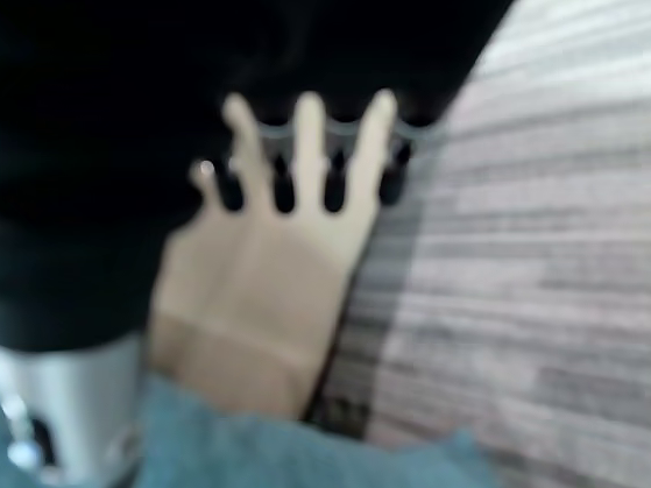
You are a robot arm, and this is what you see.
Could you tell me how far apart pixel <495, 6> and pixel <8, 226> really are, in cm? ~9.2 cm
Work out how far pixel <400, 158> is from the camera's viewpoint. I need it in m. ~0.127 m
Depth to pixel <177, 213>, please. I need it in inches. ~2.8 in
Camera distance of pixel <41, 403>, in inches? ~3.1 in
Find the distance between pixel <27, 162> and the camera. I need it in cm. ~5.4 cm
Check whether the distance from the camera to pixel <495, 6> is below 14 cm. yes
